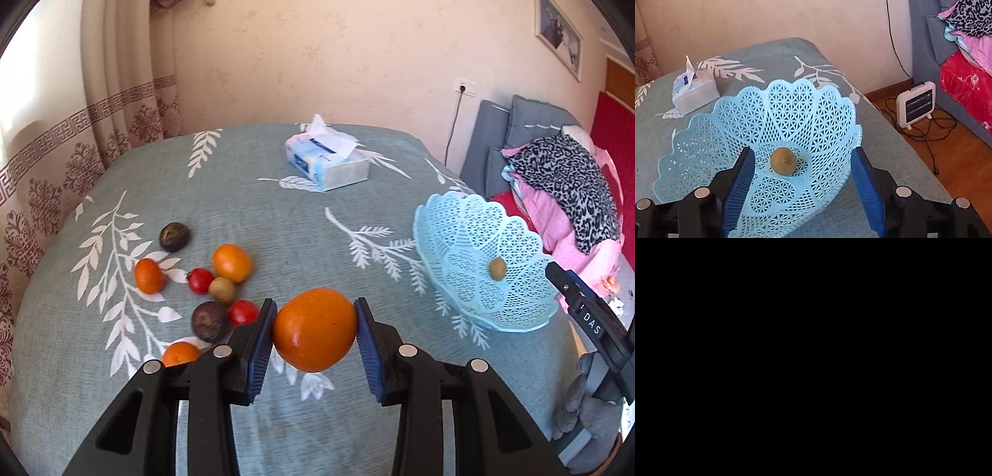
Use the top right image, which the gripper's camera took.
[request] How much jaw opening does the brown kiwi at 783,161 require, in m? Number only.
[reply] 0.028
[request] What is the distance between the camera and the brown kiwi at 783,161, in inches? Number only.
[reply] 7.7
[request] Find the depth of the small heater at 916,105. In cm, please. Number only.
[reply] 114.9
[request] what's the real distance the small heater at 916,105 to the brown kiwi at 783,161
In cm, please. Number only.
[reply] 119.7
